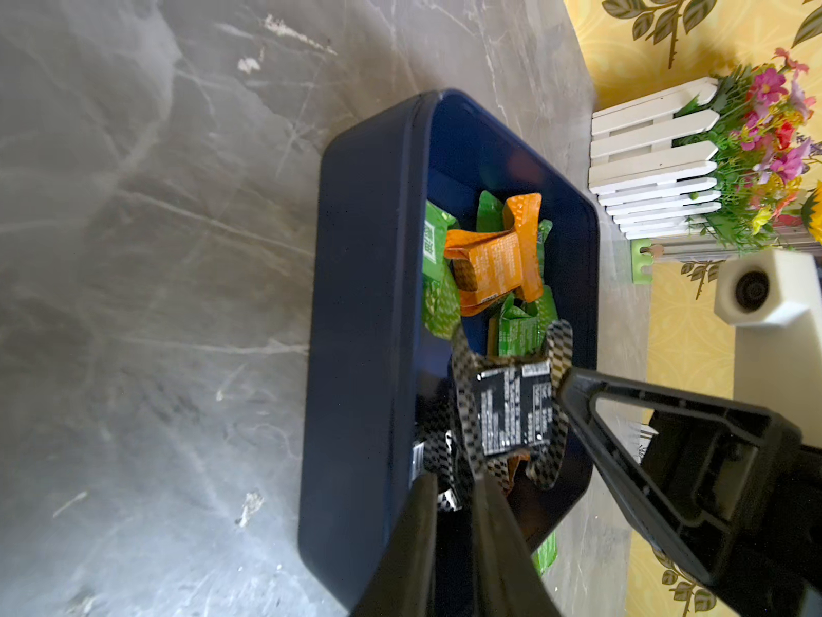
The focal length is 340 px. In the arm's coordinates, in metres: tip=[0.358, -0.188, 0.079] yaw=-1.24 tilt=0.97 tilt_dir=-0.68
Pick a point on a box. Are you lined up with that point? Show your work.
Box: pixel (360, 320)
Going straight down, the gripper lands at: (382, 462)
Offset right in the image ≈ 0.002 m
Offset up in the image ≈ 0.043 m
Image right, in the arm's axes = (cos(yaw), sin(yaw)) = (cos(-1.24), sin(-1.24)) = (0.325, -0.946)
Image up, in the arm's axes = (-sin(yaw), cos(yaw)) = (0.946, 0.325)
Move = offset right × image right + offset up × image up = 0.002 × (0.325, -0.946) + 0.043 × (0.946, 0.325) = (0.041, 0.012) m
Goal = tip + move = (0.358, -0.188) + (0.041, 0.012) = (0.399, -0.176) m
Distance to move = √(0.041² + 0.012²) = 0.043 m
Lined up (within 0.02 m)? 0.043 ≥ 0.02, so no
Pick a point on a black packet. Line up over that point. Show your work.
Black packet: pixel (510, 411)
Going straight down, the gripper lands at: (382, 462)
Offset right in the image ≈ 0.069 m
Offset up in the image ≈ 0.001 m
Image right, in the arm's axes = (cos(yaw), sin(yaw)) = (cos(-1.24), sin(-1.24)) = (0.325, -0.946)
Image up, in the arm's axes = (-sin(yaw), cos(yaw)) = (0.946, 0.325)
Move = offset right × image right + offset up × image up = 0.069 × (0.325, -0.946) + 0.001 × (0.946, 0.325) = (0.023, -0.065) m
Goal = tip + move = (0.358, -0.188) + (0.023, -0.065) = (0.381, -0.253) m
Distance to move = √(0.023² + (-0.065)²) = 0.069 m
Lined up already (within 0.02 m)? 0.069 ≥ 0.02, so no
